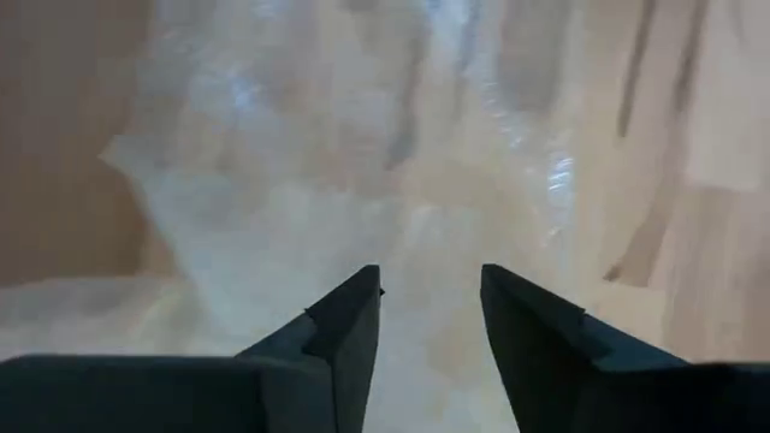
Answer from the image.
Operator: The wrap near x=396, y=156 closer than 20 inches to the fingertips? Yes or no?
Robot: yes
